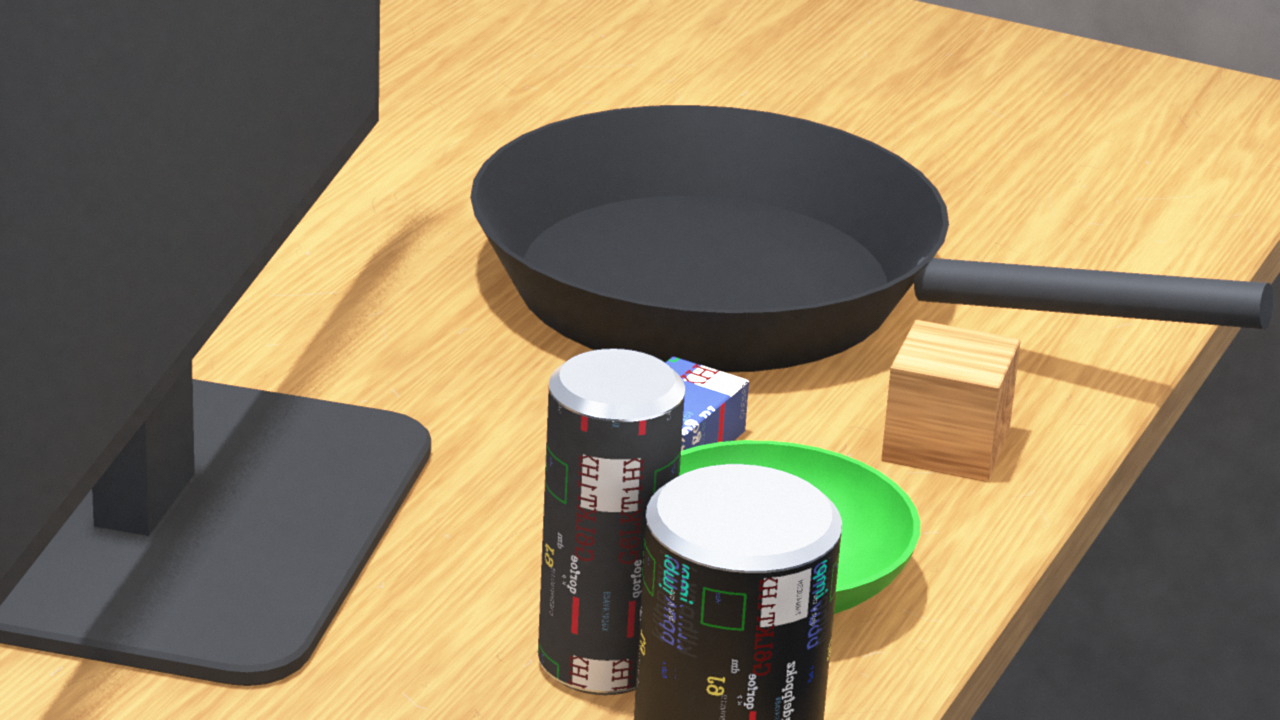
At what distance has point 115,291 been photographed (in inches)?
47.37

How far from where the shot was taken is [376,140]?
1.71m

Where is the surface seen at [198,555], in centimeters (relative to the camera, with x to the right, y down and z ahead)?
(-18.6, 8.2, 130.6)

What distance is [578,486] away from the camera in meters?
1.20

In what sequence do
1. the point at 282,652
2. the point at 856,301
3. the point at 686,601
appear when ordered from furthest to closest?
1. the point at 856,301
2. the point at 282,652
3. the point at 686,601

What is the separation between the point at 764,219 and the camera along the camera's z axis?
1.63 meters

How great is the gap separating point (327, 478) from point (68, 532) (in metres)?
0.12

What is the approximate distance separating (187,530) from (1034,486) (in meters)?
0.38

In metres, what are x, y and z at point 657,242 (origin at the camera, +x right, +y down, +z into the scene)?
(0.009, -0.061, 1.603)

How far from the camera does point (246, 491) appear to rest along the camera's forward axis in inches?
53.28

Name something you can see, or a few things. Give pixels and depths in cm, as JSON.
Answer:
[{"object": "pan", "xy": [763, 241], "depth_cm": 161.0}, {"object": "block", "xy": [950, 400], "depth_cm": 139.8}]

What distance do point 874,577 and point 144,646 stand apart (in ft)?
0.98

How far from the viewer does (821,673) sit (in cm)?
118.2

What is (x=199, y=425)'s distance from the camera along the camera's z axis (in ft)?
4.60

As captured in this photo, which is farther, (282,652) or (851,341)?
(851,341)

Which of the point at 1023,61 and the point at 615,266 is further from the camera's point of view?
the point at 1023,61

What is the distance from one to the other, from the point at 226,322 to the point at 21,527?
0.38 m

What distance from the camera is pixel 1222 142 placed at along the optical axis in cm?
176.1
